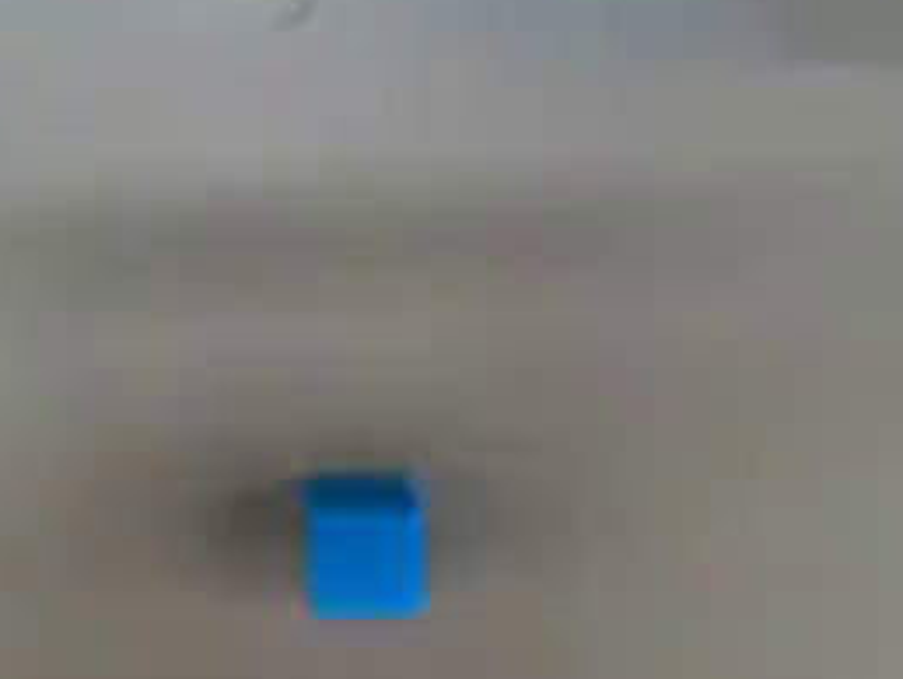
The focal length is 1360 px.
The small bright blue cube-like block measures 1.5 in across.
